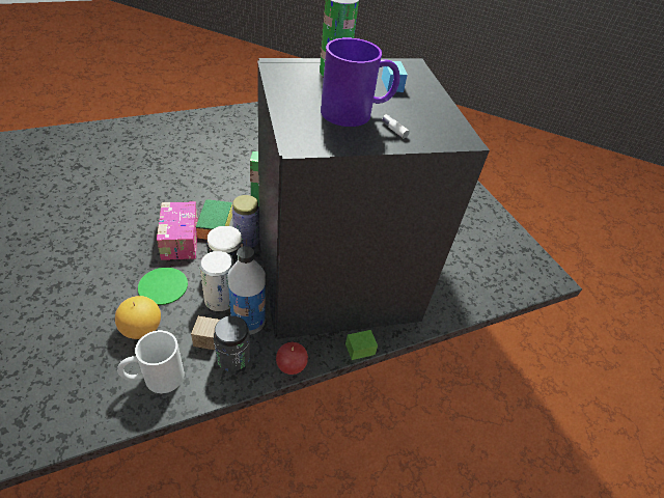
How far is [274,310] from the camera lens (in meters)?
0.947

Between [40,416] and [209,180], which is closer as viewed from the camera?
[40,416]

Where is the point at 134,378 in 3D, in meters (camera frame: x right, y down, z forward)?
(-0.354, 0.231, 0.867)

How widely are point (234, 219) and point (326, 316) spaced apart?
1.031ft

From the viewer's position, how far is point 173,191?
127.0 centimetres

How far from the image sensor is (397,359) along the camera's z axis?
6.827 feet

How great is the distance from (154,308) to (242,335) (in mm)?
197

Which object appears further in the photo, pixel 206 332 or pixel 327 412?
pixel 327 412

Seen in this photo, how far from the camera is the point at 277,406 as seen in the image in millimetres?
1880

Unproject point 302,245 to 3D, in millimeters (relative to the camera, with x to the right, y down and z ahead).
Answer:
(-49, -6, 803)

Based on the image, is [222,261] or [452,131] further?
[222,261]

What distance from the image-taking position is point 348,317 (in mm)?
986

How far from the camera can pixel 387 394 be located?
6.432ft

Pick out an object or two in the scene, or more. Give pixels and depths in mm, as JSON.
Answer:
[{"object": "cube", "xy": [203, 332], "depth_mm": 930}, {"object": "coaster", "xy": [163, 285], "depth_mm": 1047}, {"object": "jar", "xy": [247, 219], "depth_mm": 1079}, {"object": "battery", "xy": [395, 126], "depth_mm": 738}]

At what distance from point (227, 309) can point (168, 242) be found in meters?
0.205

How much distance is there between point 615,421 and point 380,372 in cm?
97.7

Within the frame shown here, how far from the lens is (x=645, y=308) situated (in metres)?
2.434

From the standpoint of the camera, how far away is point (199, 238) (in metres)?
1.158
